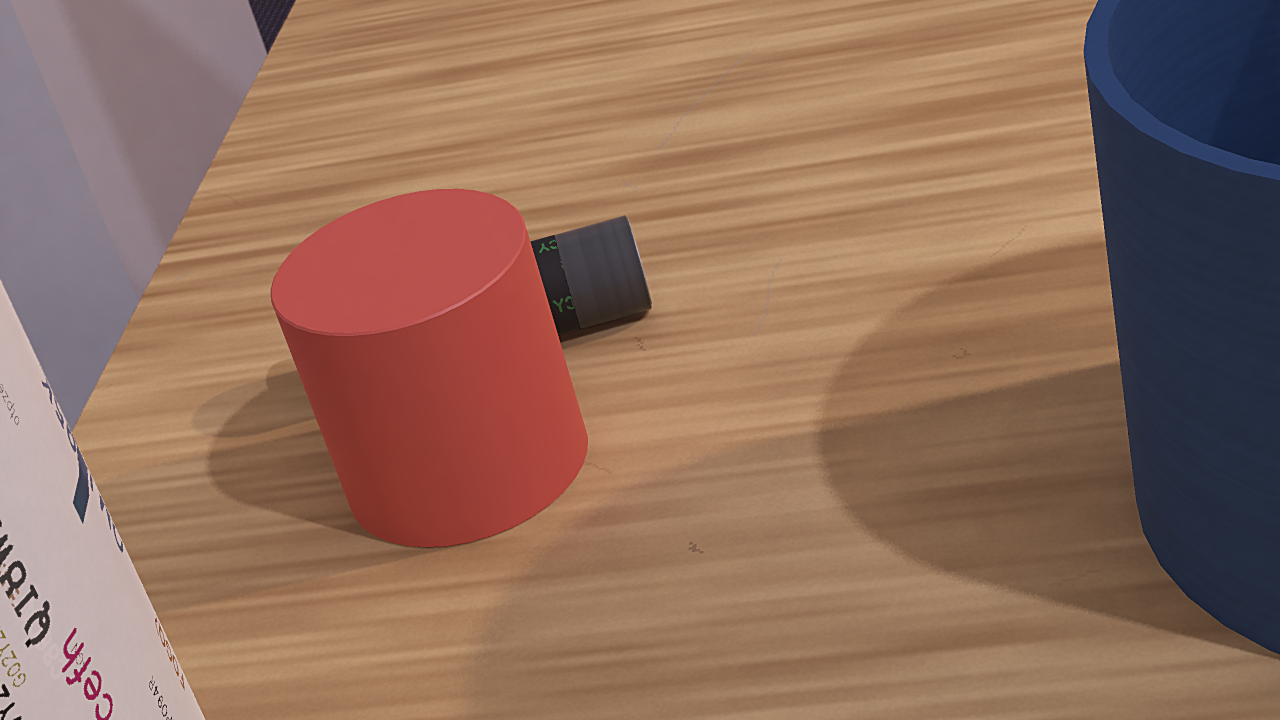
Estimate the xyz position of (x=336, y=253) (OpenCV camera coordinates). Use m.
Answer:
(-0.050, -0.018, 0.349)

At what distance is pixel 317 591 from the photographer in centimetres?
34.8

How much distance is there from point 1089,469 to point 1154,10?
2.90 inches

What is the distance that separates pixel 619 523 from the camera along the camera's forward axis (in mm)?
344

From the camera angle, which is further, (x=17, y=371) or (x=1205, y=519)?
(x=1205, y=519)

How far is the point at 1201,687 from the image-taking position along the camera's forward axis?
0.286 meters

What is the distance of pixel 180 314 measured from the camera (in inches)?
17.12

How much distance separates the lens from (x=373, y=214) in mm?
357

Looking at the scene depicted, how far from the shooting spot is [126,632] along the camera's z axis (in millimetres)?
238

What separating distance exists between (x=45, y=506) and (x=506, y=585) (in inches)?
4.88

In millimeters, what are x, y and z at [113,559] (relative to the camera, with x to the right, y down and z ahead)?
(-60, 23, 239)

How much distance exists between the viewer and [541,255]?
1.265ft

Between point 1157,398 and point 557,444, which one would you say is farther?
point 557,444

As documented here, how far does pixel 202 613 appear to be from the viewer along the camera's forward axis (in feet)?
1.147

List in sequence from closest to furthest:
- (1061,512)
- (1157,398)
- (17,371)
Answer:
(17,371) → (1157,398) → (1061,512)

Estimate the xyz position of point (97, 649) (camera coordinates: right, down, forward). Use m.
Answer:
(-0.060, 0.032, 0.231)

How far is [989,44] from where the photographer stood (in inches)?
17.83

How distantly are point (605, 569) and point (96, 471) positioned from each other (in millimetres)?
113

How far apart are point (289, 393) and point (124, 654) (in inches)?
6.54

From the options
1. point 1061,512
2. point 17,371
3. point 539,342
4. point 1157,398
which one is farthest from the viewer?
point 539,342

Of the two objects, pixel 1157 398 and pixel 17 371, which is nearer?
pixel 17 371

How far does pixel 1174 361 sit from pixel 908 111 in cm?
17.0

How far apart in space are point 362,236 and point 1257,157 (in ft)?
0.475
